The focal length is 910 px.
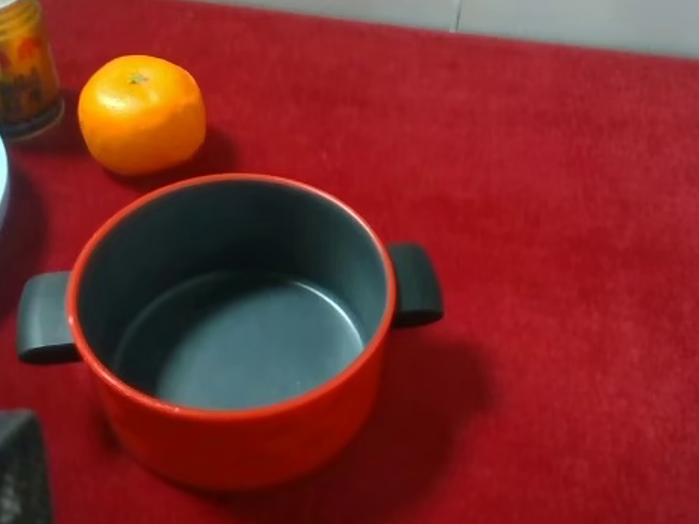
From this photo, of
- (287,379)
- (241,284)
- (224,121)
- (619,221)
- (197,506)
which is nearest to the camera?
(197,506)

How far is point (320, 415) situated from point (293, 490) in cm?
5.4

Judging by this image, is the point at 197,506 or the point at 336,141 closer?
the point at 197,506

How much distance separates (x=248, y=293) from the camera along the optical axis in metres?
0.49

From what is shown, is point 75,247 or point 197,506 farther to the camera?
point 75,247

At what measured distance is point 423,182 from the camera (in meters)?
0.56

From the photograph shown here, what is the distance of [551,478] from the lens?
42.8 centimetres

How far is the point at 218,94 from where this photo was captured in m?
0.61

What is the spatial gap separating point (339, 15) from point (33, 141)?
0.25 meters

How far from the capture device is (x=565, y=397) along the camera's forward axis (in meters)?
0.46

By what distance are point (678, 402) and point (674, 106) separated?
24.9 centimetres

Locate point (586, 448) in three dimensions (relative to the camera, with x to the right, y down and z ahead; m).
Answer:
(0.114, 0.090, 0.439)

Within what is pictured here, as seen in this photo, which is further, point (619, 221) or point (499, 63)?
point (499, 63)

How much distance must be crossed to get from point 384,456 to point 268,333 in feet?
0.30

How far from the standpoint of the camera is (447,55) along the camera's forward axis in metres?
0.65

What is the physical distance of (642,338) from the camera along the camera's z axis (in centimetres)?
48.6

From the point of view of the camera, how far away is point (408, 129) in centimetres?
59.6

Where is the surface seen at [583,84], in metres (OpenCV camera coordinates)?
(0.165, -0.125, 0.637)

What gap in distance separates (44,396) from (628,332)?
0.30 m

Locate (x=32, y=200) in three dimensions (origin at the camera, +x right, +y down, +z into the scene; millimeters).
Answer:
(-185, -36, 538)

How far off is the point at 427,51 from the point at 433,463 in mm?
336

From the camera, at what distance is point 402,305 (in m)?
0.41

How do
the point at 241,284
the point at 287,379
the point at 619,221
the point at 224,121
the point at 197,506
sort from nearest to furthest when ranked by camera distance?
the point at 197,506 < the point at 287,379 < the point at 241,284 < the point at 619,221 < the point at 224,121
